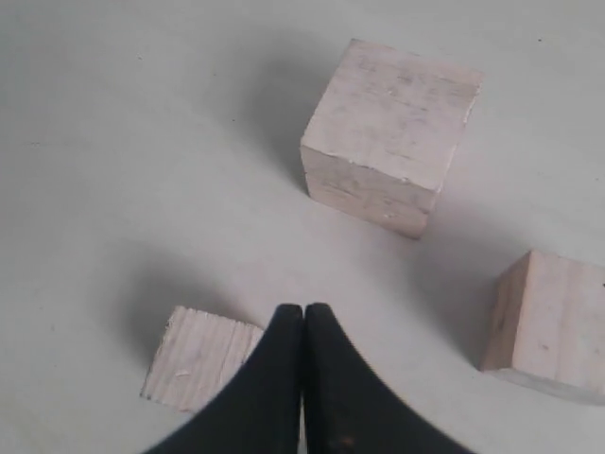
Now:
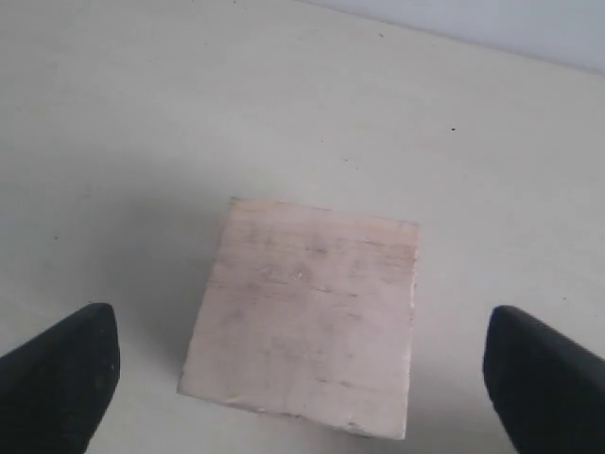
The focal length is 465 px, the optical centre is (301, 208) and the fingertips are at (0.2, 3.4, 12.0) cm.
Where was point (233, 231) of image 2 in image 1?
[349, 59]
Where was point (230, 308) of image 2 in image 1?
[339, 104]
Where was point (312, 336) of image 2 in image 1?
[390, 128]
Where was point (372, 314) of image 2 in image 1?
[435, 121]
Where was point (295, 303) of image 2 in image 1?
[383, 107]
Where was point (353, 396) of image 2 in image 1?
[410, 165]
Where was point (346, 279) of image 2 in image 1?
[421, 99]
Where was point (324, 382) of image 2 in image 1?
[393, 154]
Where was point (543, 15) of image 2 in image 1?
out of view
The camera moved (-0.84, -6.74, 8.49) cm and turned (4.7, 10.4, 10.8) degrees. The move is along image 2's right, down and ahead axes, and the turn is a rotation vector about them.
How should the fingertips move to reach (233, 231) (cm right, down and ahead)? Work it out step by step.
In image 1: (349, 59)
Lens distortion: small
With the camera's turn undone = (349, 59) rotated by (-4.7, -10.4, -10.8) degrees = (240, 101)
Disparity in y = 101 − 231 = -130 px
Pixels from centre = 101 − 208 = -107 px
Depth = (focal length × move down − pixels from centre × move ahead) / disparity = (465 × (-6.74) − (-107) × 8.49) / (-130) = (-3134.1 − (-908.43)) / (-130) = -2225.67 / (-130) = 17.1 cm
Right of the camera = (x − centre x) × depth / focal length = (233 − 301) × 17.1 / 465 = -2.5 cm
Down from the camera = (y − centre y) × depth / focal length = (231 − 208) × 17.1 / 465 = 0.8 cm
From the fingertips = (right, down, depth) − fingertips = (-2.5, 0.8, 17.1) − (0.2, 3.4, 12.0) = (-2.7, -2.6, 5.1) cm
Between the fingers? no
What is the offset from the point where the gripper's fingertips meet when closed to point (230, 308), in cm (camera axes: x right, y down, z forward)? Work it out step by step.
In image 1: (339, 104)
Lens distortion: small
With the camera's turn undone = (339, 104) rotated by (-4.7, -10.4, -10.8) degrees = (238, 146)
Disparity in y = 146 − 308 = -162 px
Pixels from centre = 146 − 208 = -62 px
Depth = (focal length × move down − pixels from centre × move ahead) / disparity = (465 × (-6.74) − (-62) × 8.49) / (-162) = (-3134.1 − (-526.38)) / (-162) = -2607.72 / (-162) = 16.1 cm
Right of the camera = (x − centre x) × depth / focal length = (230 − 301) × 16.1 / 465 = -2.5 cm
Down from the camera = (y − centre y) × depth / focal length = (308 − 208) × 16.1 / 465 = 3.5 cm
From the fingertips = (right, down, depth) − fingertips = (-2.5, 3.5, 16.1) − (0.2, 3.4, 12.0) = (-2.7, 0.1, 4.1) cm
Between the fingers? no
